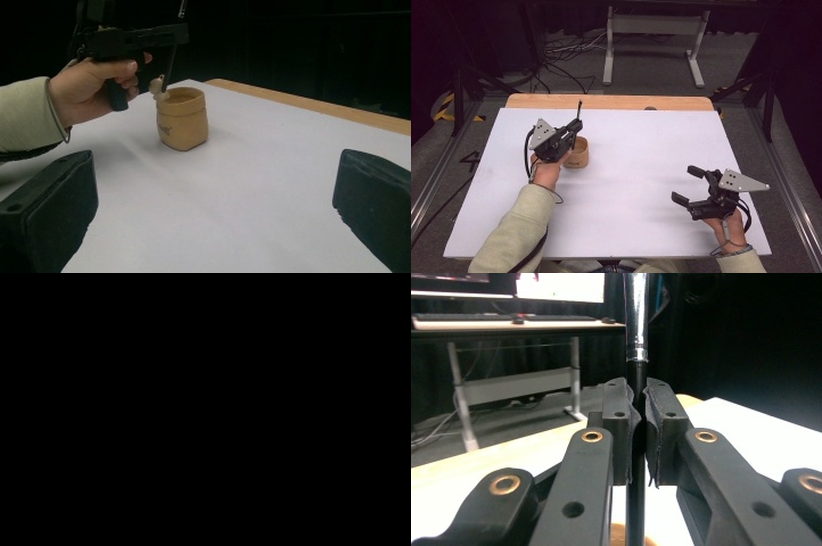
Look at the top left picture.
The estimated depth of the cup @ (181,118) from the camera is fifteen inches.
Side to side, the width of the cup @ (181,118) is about three inches.
